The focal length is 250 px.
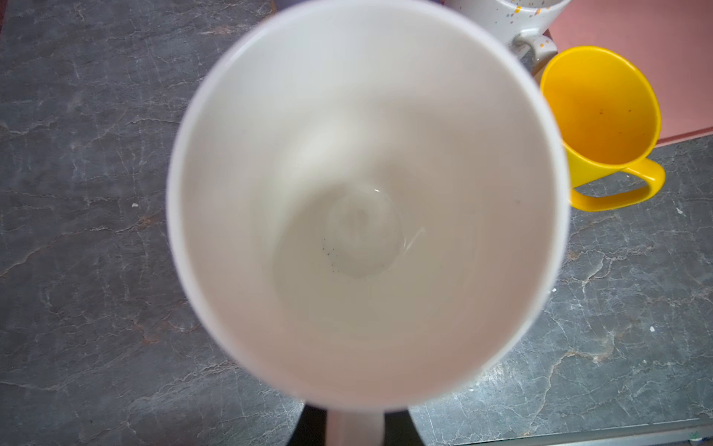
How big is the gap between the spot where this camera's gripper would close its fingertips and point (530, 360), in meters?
0.231

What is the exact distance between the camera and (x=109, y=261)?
234 millimetres

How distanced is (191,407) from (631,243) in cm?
45.1

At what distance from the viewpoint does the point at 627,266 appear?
0.257 meters

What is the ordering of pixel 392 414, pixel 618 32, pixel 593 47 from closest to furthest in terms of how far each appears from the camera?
pixel 392 414, pixel 593 47, pixel 618 32

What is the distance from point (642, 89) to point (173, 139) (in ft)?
1.270

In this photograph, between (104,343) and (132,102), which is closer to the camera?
(104,343)

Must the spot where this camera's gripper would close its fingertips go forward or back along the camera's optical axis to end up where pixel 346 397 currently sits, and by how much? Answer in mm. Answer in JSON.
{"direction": "back", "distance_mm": 42}

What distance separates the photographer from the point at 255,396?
220 millimetres

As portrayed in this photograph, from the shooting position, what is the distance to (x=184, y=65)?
272 mm

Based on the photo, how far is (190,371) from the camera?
0.221 metres

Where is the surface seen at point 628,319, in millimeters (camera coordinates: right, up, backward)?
(271, -91, -248)

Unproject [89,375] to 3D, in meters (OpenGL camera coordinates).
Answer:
(-0.229, -0.125, -0.217)

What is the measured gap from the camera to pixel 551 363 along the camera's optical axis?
9.34 inches

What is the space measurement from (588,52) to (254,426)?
0.365 meters

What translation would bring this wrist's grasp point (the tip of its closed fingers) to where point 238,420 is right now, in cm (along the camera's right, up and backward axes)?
(-9.9, -11.0, -12.2)

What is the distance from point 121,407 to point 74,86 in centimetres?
29.9

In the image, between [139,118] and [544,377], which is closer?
[544,377]

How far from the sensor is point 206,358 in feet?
0.734

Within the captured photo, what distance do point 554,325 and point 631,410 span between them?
95 millimetres

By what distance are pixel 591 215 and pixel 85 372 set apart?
0.502 meters

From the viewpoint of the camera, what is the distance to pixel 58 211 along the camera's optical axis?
240 millimetres

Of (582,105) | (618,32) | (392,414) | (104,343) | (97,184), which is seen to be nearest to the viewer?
(392,414)

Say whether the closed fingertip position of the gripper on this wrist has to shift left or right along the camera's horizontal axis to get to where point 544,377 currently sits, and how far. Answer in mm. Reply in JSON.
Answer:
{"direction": "right", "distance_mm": 179}

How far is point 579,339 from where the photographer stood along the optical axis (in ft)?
0.794

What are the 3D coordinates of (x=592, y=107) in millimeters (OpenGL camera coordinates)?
(185, 82, -194)

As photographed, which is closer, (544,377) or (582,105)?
(582,105)
